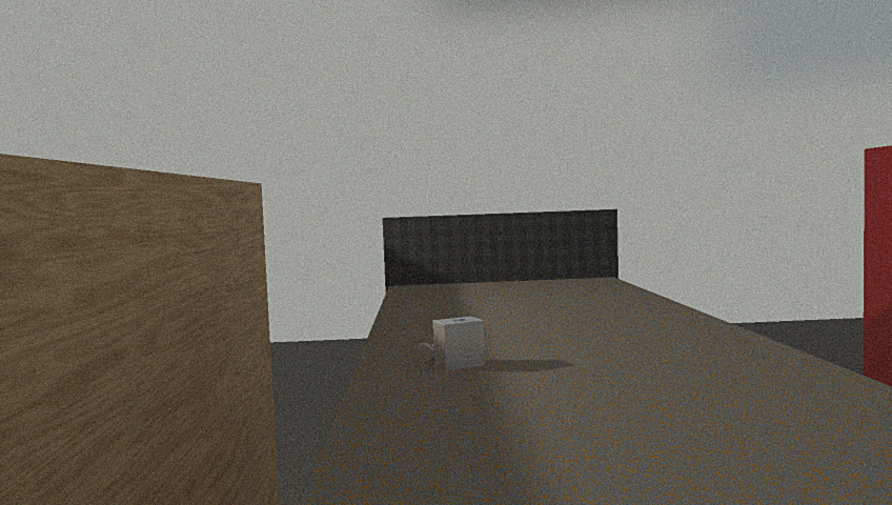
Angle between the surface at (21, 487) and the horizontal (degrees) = 90°
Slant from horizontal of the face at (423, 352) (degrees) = 89°
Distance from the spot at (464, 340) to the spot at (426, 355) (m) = 0.08 metres
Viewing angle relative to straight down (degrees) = 86°
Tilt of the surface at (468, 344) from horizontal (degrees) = 90°
